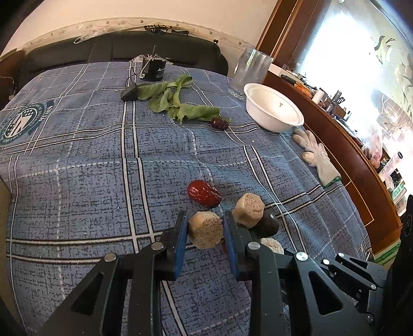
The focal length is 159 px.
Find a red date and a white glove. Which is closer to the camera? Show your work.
Red date: pixel (204, 194), depth ≈ 14.1 cm
White glove: pixel (318, 157), depth ≈ 26.4 cm
Depths: 14.1 < 26.4
Answer: red date
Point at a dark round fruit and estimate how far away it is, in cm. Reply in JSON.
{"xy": [269, 224], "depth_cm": 13.6}
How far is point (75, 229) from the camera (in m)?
0.092
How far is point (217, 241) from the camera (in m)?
0.116
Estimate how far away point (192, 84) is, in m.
0.348
